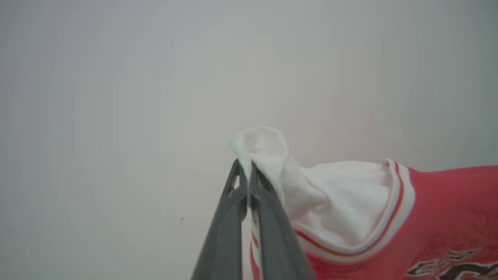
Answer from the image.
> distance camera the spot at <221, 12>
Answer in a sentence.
Seen from the camera, the spot at <221, 12> lies at a depth of 30.6 centimetres.
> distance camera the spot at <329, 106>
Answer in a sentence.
Seen from the camera, the spot at <329, 106> lies at a depth of 33.4 centimetres.
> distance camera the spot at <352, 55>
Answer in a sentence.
Seen from the camera, the spot at <352, 55> lies at a depth of 32.9 centimetres.
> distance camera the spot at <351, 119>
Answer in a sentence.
Seen from the camera, the spot at <351, 119> lies at a depth of 33.9 centimetres.
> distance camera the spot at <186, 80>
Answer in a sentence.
Seen from the camera, the spot at <186, 80> lies at a depth of 30.1 centimetres.
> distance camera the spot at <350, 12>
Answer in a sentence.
Seen from the camera, the spot at <350, 12> lies at a depth of 32.5 centimetres.
